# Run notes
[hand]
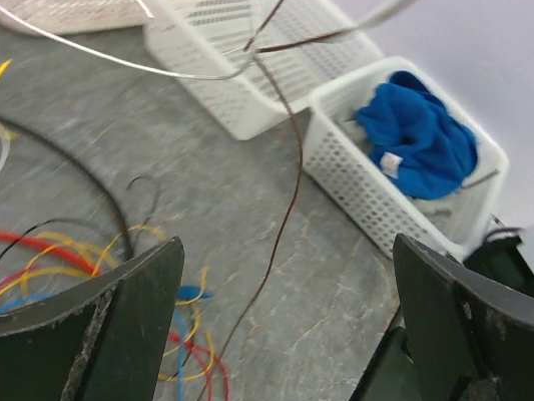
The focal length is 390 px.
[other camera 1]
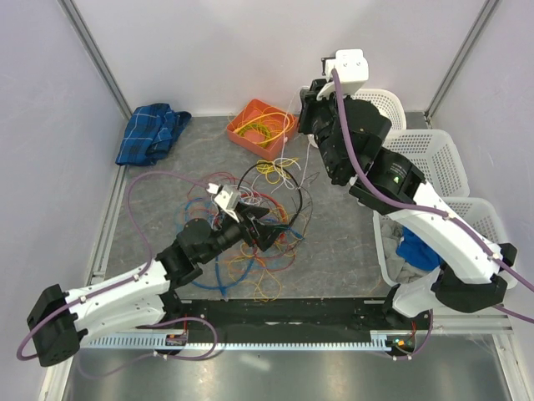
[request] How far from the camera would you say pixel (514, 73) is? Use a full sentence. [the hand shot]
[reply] The distance from the camera to pixel (514, 73) is 23.6 inches.
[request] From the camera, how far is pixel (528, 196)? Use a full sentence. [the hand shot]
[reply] Pixel (528, 196) has a depth from the camera of 26.2 inches.
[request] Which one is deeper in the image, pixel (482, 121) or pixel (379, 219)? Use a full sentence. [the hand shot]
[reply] When pixel (379, 219) and pixel (482, 121) are compared by camera distance, the farther is pixel (482, 121).
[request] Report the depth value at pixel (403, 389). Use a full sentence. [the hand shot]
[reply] The range from the camera to pixel (403, 389) is 16.0 inches.
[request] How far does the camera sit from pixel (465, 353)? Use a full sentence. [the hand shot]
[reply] Along the camera's viewing axis, pixel (465, 353) is 3.4 inches out.
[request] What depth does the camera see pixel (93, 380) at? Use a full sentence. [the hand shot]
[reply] Judging by eye, pixel (93, 380) is 3.3 inches from the camera.
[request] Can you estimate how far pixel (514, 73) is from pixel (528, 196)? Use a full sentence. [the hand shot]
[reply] From pixel (528, 196) to pixel (514, 73) it is 8.6 inches.
